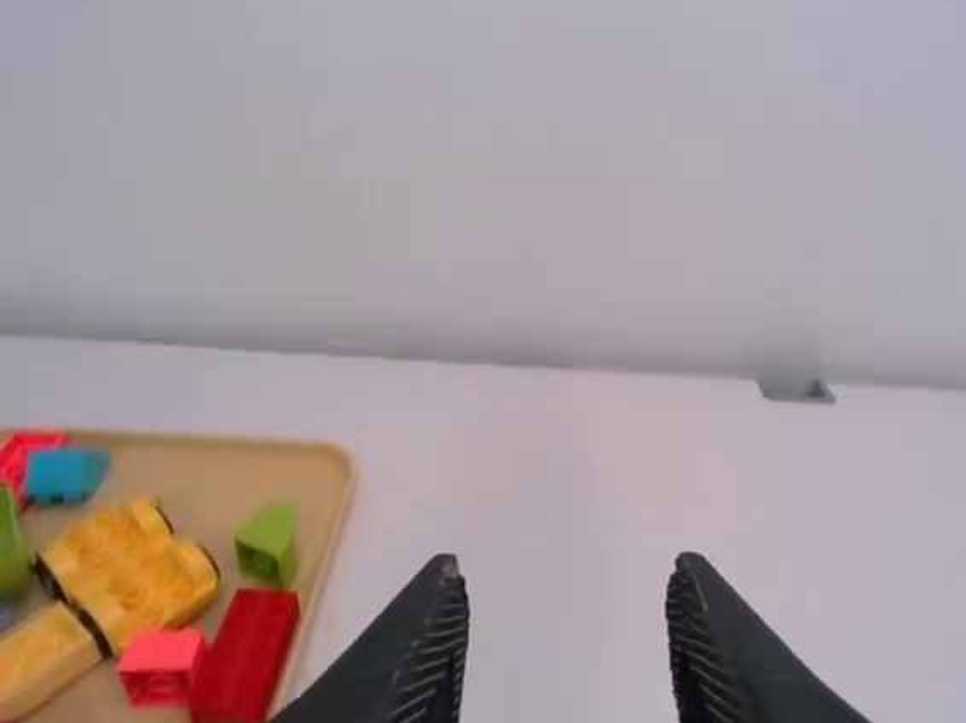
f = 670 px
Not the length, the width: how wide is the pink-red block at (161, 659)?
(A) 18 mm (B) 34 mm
B
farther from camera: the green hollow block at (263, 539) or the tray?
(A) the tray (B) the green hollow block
A
